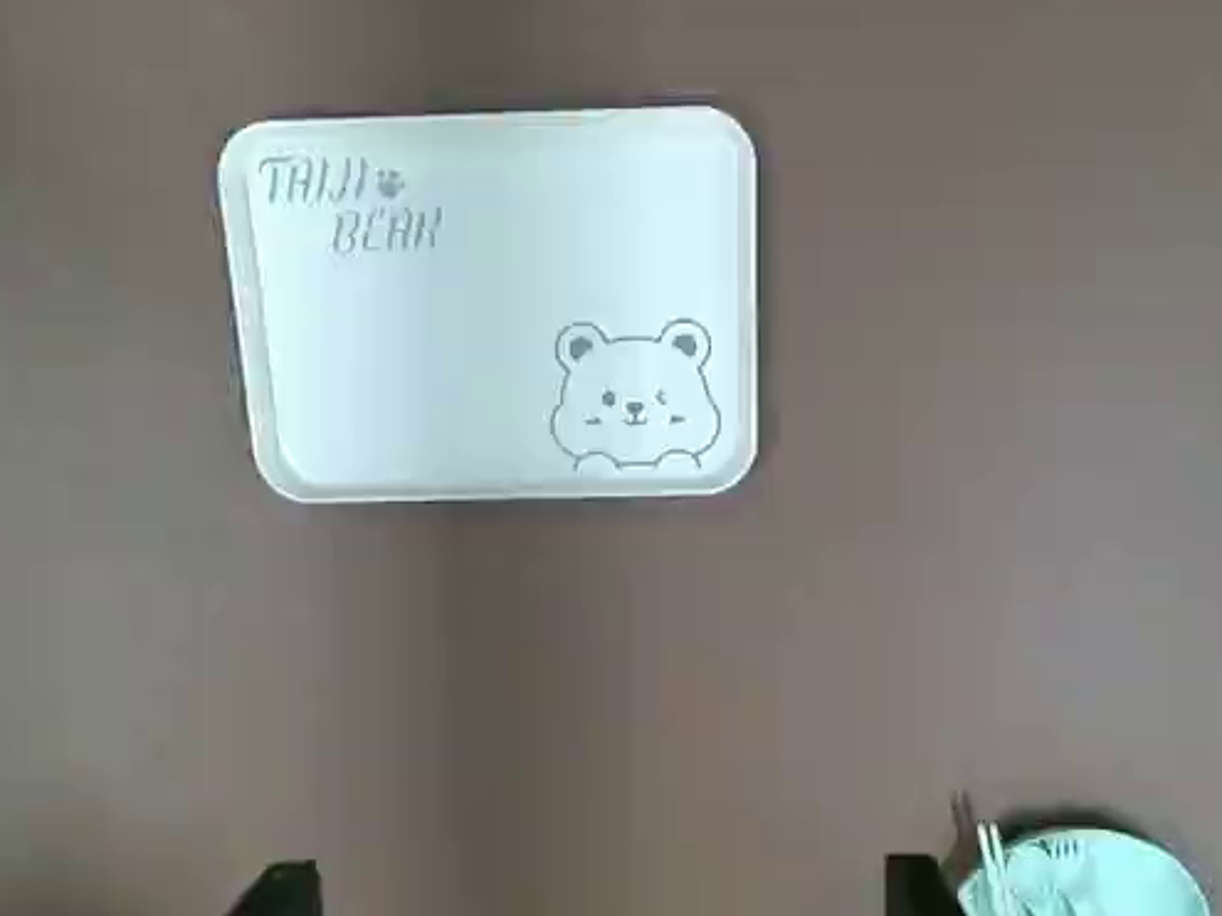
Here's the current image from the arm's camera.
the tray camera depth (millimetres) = 565
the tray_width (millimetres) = 311
